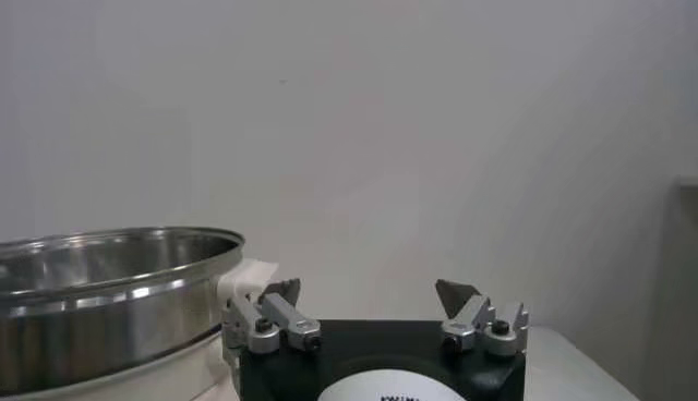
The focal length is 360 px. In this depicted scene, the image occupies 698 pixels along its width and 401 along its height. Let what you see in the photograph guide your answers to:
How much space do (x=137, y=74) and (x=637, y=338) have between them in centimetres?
110.5

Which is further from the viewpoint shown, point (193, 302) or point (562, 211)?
point (562, 211)

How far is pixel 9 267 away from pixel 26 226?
32.7cm

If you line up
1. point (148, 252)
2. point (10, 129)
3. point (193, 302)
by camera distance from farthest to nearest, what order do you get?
1. point (10, 129)
2. point (148, 252)
3. point (193, 302)

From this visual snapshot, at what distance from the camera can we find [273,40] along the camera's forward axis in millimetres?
644

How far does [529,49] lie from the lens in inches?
25.86

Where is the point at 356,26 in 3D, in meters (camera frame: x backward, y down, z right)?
(-0.644, -0.317, 0.005)

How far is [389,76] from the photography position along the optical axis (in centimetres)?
65.5

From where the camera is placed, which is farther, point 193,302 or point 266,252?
point 266,252

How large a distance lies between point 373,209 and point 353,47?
0.983 ft

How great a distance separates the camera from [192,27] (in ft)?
2.101

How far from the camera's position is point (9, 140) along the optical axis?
0.643 metres

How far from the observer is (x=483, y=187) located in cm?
68.2

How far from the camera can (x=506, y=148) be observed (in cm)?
67.5

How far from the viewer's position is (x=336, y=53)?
648 millimetres

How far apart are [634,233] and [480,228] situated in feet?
1.023

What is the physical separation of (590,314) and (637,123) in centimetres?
38.5

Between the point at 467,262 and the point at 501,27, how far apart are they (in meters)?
0.443

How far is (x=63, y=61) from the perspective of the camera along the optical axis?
637 mm

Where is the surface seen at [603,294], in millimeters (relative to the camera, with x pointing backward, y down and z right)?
(-715, 187, 506)

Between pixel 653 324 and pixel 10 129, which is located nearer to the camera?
pixel 10 129

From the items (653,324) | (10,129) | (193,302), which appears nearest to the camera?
(193,302)

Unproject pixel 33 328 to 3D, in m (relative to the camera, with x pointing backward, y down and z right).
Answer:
(-0.244, 0.087, -0.220)
